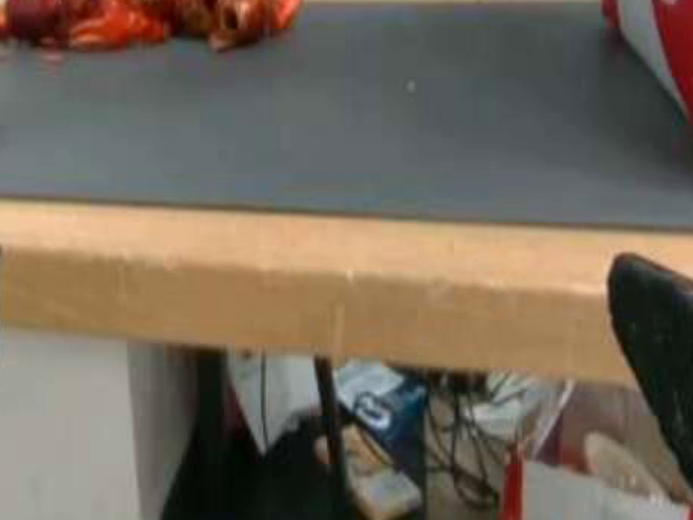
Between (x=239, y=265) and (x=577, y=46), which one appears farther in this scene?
(x=577, y=46)

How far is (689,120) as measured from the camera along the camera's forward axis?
0.334 m

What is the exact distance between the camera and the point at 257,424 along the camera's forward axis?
50.98 inches

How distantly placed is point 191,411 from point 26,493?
31.9 centimetres

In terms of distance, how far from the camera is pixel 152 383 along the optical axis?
1133mm

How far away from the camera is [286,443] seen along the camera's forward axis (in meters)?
1.360

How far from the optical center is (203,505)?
1241mm

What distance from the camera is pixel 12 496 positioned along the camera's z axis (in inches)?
44.06

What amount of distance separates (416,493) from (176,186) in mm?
1051

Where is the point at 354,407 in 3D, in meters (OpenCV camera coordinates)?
(0.008, 0.210, 1.396)

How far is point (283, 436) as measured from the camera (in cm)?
135.8

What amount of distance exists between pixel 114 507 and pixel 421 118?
0.934 m

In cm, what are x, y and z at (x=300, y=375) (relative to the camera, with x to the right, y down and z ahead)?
(-9.1, 16.1, 134.6)

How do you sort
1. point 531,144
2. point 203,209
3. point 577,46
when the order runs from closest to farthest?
point 203,209 < point 531,144 < point 577,46

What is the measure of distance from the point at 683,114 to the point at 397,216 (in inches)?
6.40

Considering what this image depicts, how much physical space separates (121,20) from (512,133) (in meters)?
0.272

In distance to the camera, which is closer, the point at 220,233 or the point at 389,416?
the point at 220,233

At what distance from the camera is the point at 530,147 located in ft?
0.987

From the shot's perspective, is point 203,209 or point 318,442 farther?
point 318,442

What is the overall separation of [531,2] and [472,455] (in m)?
0.988

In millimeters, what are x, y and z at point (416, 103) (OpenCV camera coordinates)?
(32, -56, 354)

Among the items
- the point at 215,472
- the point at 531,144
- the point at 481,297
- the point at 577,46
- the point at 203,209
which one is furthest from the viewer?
the point at 215,472

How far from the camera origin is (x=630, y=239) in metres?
0.237
